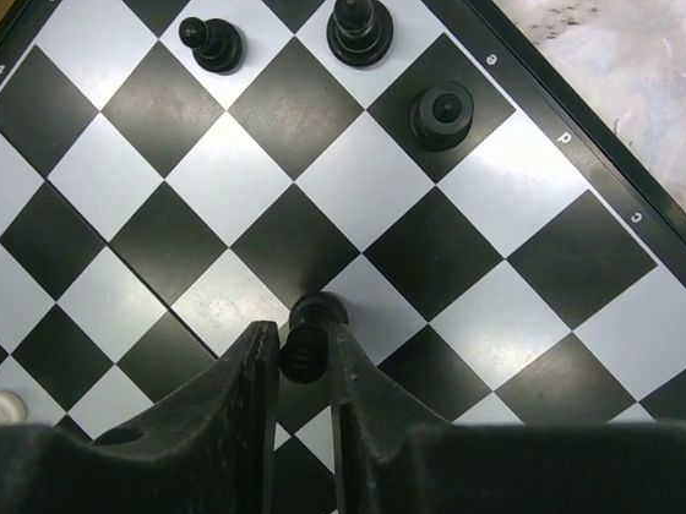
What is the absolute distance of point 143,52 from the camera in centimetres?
17.0

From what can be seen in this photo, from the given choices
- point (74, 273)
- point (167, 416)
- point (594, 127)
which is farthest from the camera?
point (74, 273)

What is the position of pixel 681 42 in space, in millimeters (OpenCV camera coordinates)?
(103, -65, 166)

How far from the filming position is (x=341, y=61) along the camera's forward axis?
16.2cm

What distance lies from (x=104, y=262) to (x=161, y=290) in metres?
0.023

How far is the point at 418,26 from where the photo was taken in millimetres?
158

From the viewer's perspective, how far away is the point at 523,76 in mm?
158

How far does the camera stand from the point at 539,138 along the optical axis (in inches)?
6.29

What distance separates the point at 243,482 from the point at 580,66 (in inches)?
6.19

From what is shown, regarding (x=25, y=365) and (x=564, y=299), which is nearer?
(x=564, y=299)

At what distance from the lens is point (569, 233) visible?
16.4 cm

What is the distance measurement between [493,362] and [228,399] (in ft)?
0.362

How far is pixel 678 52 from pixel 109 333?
21.0 cm

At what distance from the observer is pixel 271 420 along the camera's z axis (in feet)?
0.421

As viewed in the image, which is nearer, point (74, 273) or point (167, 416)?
point (167, 416)

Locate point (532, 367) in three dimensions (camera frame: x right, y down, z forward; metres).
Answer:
(0.061, 0.036, 0.173)

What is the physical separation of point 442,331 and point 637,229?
2.57 inches

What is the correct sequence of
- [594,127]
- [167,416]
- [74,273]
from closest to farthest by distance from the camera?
[167,416]
[594,127]
[74,273]

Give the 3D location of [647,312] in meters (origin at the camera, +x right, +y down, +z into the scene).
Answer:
(0.093, 0.017, 0.166)

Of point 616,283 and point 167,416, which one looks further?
point 616,283

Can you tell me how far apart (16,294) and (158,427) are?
0.502ft

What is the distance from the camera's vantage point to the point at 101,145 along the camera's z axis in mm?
178

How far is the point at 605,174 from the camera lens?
0.159m
